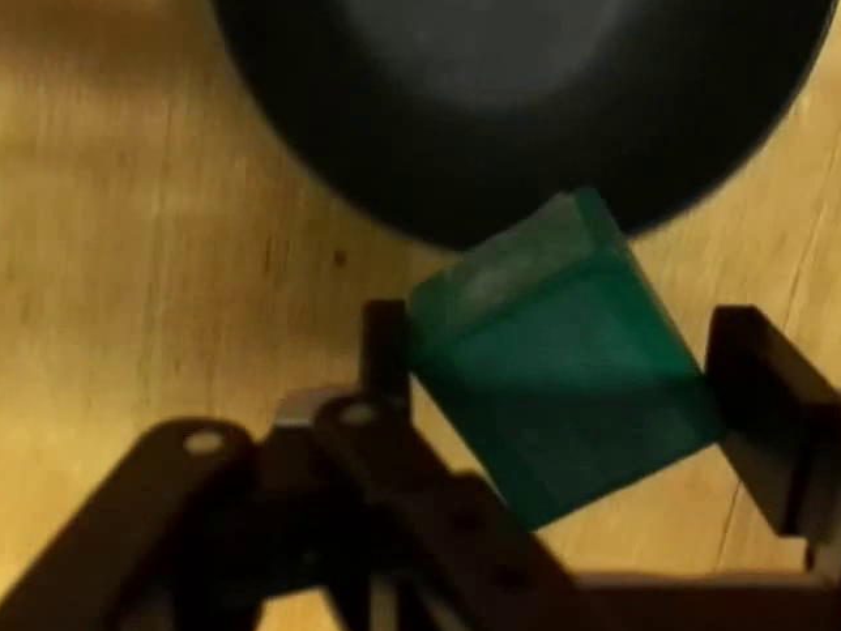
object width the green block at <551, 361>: 4 cm
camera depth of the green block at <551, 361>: 15 cm
